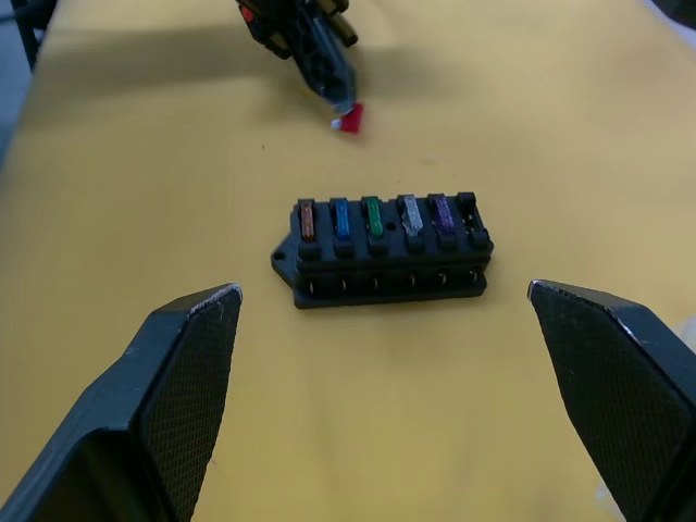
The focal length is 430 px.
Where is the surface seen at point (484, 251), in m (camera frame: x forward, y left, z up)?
(0.198, -0.064, 0.004)

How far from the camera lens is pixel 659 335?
68 millimetres

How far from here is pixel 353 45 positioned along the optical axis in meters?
0.332

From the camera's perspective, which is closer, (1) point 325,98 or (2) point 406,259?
(2) point 406,259

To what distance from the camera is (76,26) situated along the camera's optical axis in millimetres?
327

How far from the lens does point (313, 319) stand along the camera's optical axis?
0.656ft

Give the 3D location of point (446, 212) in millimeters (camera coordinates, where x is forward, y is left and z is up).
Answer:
(200, -47, 22)

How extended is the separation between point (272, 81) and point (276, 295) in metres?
0.171

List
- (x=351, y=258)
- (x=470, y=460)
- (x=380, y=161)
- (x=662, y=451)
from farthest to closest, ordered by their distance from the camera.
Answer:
(x=380, y=161) > (x=351, y=258) > (x=470, y=460) > (x=662, y=451)

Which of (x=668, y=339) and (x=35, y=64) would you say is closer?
(x=668, y=339)

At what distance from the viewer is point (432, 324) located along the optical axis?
20.2cm

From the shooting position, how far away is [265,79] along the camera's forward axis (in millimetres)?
298

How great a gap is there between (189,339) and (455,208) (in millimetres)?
163

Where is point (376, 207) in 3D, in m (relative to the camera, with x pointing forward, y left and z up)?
(0.199, -0.014, 0.024)

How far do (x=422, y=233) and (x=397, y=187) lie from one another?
6.1 centimetres

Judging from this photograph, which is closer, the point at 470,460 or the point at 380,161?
the point at 470,460

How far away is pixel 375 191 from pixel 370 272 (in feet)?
0.232

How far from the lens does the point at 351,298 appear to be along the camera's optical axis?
0.651 feet

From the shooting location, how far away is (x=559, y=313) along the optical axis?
0.090 m

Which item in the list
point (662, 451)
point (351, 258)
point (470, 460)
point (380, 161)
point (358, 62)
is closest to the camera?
point (662, 451)

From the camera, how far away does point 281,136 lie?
0.877 feet

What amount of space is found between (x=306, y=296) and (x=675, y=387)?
154mm

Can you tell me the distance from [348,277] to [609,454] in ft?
0.427
